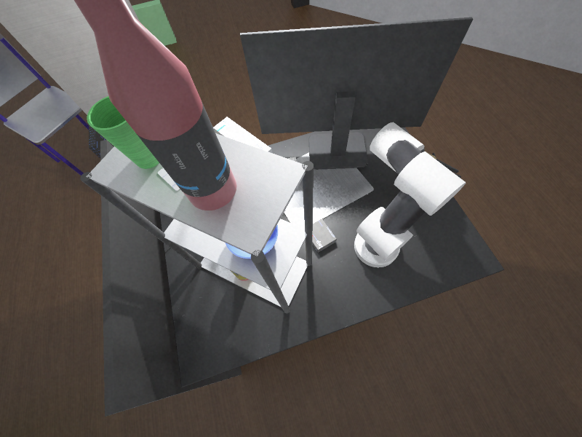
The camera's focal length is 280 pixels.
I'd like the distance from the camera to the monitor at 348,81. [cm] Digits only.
80.2
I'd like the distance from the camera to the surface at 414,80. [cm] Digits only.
80.1
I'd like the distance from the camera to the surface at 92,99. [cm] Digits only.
160.5
